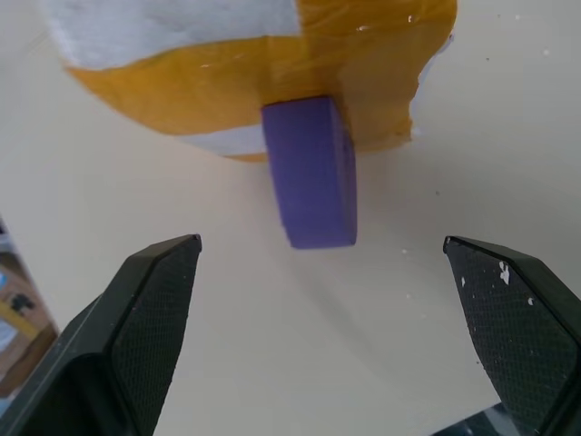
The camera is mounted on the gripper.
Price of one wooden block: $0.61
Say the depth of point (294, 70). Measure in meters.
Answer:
The depth is 0.083 m.
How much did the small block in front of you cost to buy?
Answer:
I can't tell from a photo.
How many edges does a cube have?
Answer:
A cube has twelve edges.
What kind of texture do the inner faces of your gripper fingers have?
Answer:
They have a fine pattern of small raised dots.
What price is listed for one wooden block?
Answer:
$0.61
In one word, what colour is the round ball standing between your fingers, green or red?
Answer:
Neither; block
